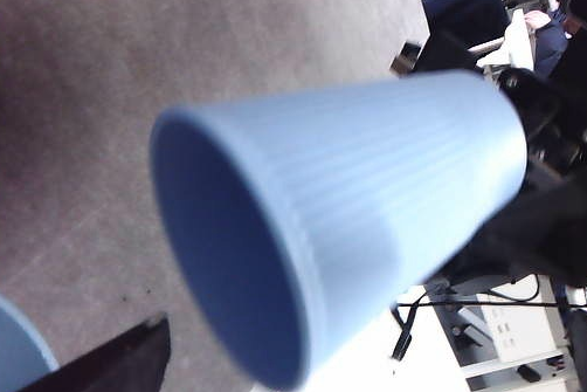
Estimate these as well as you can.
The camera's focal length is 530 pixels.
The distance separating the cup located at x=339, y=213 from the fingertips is 35mm.
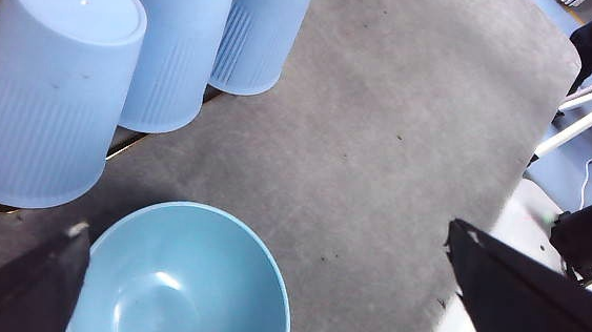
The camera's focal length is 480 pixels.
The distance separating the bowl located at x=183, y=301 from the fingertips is 199mm.
